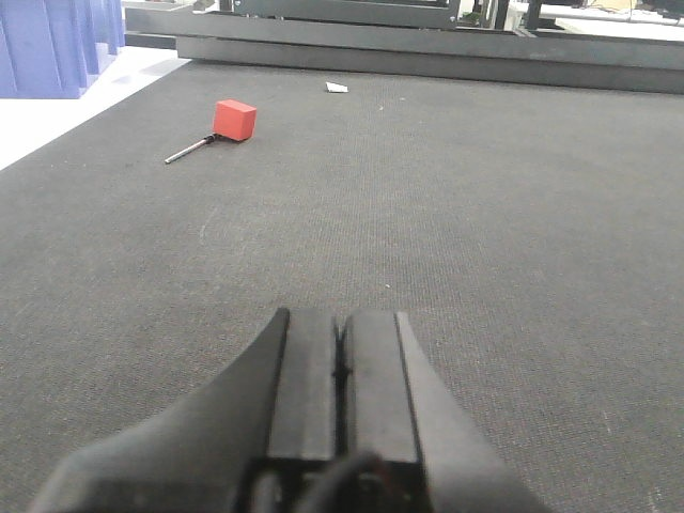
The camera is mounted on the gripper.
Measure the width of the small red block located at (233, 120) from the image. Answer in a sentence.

The width across the small red block located at (233, 120) works out to 0.044 m.

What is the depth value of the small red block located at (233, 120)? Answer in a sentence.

The distance between the lens and the small red block located at (233, 120) is 0.598 m.

